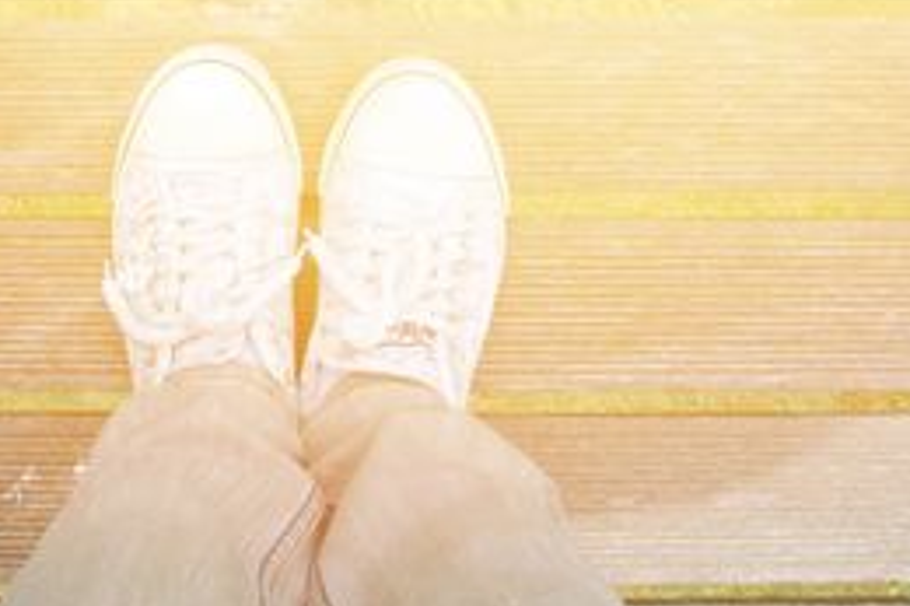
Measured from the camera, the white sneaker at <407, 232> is 887mm away.
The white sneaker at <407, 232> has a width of 103mm.
